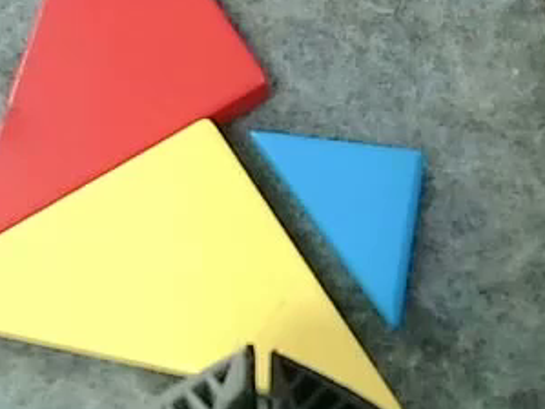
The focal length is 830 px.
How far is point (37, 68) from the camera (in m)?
0.154
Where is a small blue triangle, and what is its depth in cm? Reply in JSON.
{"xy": [358, 196], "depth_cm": 14.6}
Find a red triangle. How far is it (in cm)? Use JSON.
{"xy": [113, 44], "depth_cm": 15.5}
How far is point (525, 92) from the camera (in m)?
0.155
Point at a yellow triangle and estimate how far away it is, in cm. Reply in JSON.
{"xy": [139, 263], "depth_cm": 14.4}
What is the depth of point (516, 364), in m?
0.145
